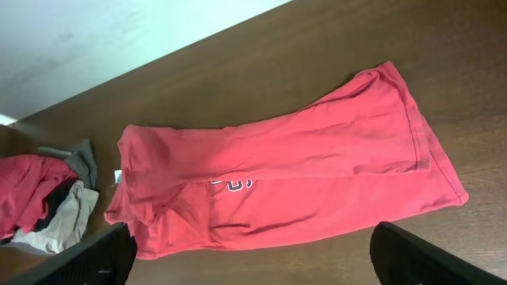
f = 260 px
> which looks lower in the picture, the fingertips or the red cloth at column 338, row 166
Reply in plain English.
The fingertips are lower in the picture.
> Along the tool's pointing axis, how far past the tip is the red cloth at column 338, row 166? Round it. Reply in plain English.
Around 32 centimetres forward.
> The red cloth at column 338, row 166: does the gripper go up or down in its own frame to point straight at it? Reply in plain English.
It's down in the gripper's frame.
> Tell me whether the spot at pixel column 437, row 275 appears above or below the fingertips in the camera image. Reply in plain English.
In the camera image, the spot at pixel column 437, row 275 is below the fingertips.
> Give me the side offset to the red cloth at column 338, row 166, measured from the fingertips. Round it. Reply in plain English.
That's 15 centimetres right.
